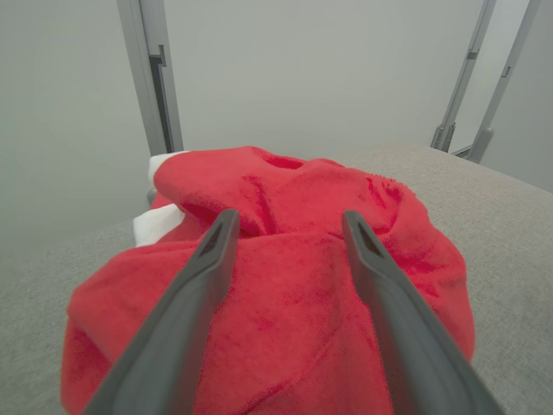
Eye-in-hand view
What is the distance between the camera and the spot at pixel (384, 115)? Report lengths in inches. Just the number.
33.1
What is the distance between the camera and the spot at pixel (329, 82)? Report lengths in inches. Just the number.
26.4
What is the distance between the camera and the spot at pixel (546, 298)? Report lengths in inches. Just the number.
8.6
